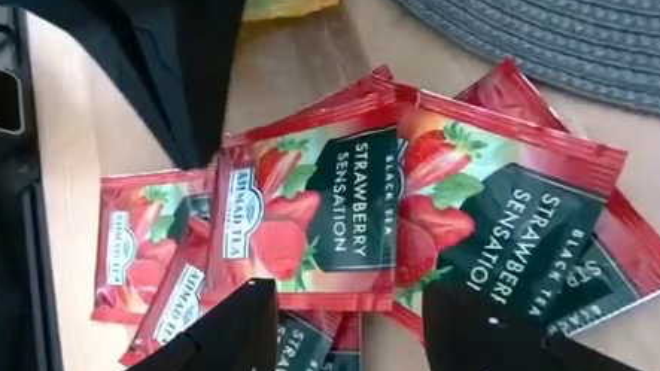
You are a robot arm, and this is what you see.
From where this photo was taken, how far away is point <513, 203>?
12.6 centimeters.
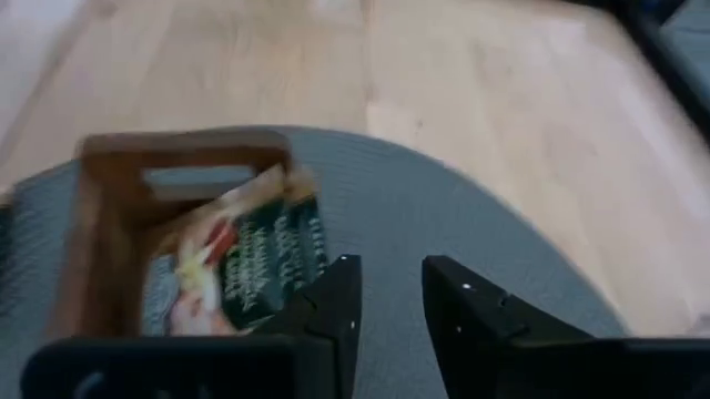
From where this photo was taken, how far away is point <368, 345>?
16.3 centimeters.
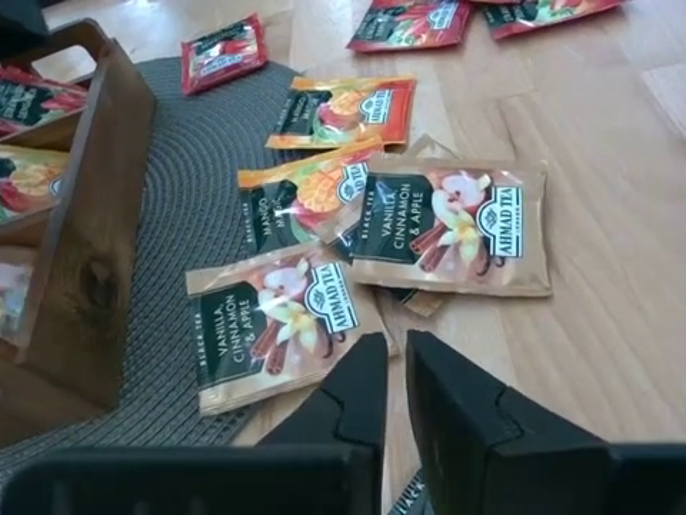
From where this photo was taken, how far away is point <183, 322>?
21.1 centimeters.
